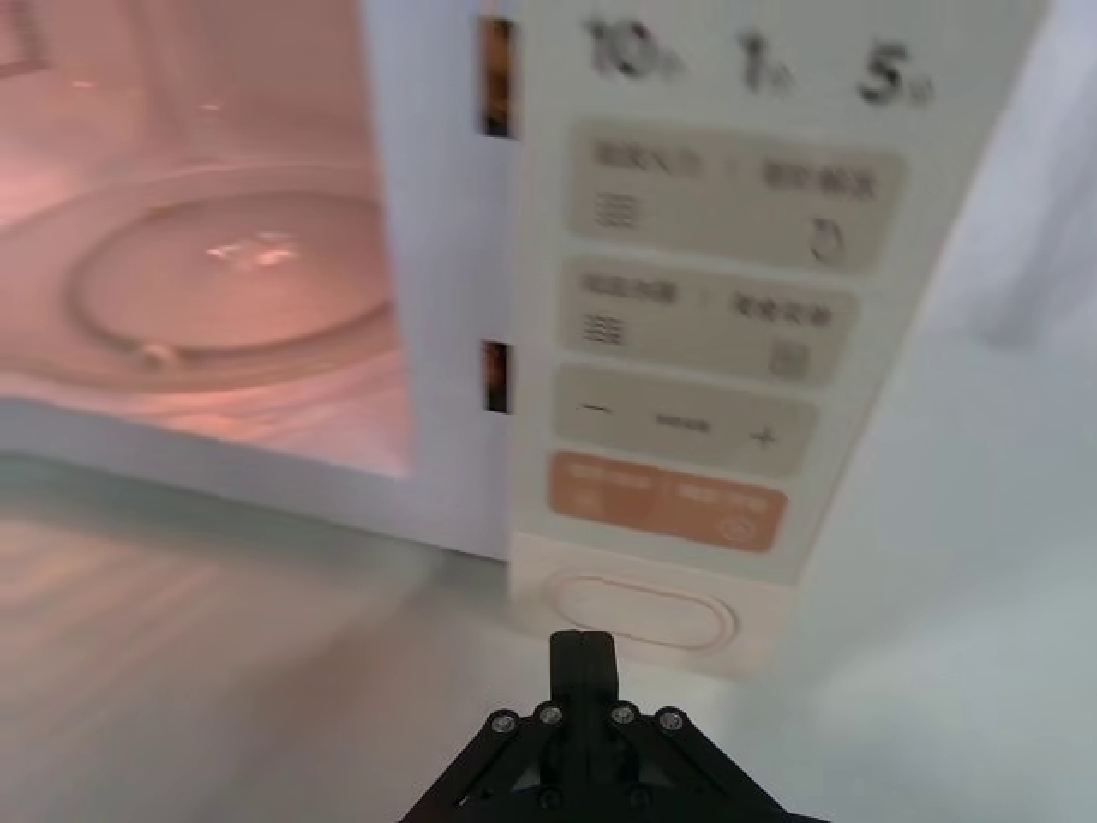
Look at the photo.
From end to end, how long is the button at pixel column 751, row 432? 6.2cm.
